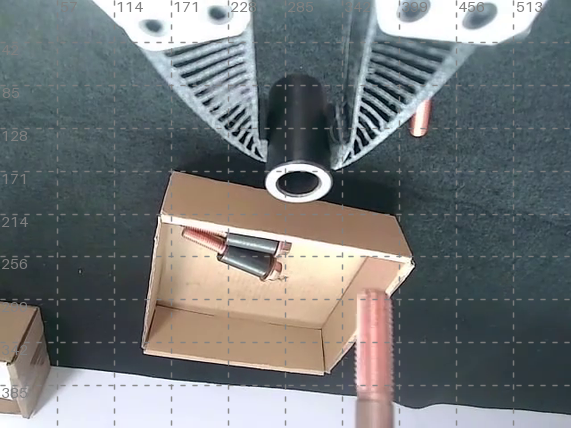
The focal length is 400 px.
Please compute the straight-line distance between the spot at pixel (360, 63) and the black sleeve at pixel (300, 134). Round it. 3 cm
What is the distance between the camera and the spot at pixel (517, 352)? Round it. 40 cm
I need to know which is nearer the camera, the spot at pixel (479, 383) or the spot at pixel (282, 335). the spot at pixel (282, 335)
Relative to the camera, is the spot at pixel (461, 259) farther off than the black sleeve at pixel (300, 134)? yep
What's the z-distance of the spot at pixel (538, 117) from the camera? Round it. 22 cm
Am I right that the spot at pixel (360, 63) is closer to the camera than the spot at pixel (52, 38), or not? yep
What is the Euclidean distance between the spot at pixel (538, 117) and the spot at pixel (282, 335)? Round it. 23 cm
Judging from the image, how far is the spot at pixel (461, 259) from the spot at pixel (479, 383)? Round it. 22 cm
